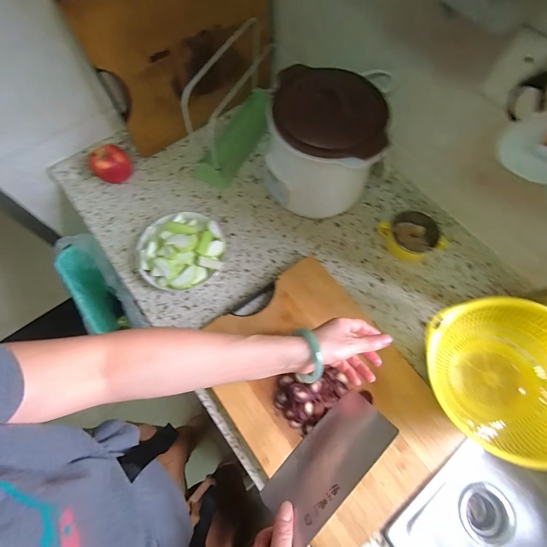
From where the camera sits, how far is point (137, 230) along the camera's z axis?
0.636 m

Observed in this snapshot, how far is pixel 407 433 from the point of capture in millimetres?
476

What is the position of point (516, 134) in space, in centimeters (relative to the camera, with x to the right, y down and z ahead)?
(26.1, -14.9, 32.5)

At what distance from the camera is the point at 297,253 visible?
2.044 feet

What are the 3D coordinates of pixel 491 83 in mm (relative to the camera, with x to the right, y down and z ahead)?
(311, -270, 432)

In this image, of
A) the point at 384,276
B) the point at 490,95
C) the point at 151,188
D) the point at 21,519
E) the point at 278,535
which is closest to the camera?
the point at 21,519

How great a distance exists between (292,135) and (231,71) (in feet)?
1.045

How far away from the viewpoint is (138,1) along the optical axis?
19.24 inches

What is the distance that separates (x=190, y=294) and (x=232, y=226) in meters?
0.170

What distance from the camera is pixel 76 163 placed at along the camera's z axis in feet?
2.180

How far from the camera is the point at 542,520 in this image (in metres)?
0.627

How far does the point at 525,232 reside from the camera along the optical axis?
1.736 feet

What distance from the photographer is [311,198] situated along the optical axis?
1.926ft

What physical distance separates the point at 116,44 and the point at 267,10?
0.296 m

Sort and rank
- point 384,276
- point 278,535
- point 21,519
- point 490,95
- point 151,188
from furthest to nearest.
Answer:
point 151,188, point 384,276, point 490,95, point 278,535, point 21,519

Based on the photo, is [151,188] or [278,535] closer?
[278,535]

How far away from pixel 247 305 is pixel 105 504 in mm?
351

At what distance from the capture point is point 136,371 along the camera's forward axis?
12.29 inches

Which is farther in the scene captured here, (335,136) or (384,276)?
(384,276)

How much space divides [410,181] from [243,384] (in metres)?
0.529

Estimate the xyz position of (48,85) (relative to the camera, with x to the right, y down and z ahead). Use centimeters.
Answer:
(-40.8, -34.1, 54.9)

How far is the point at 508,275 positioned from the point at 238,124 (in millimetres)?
660
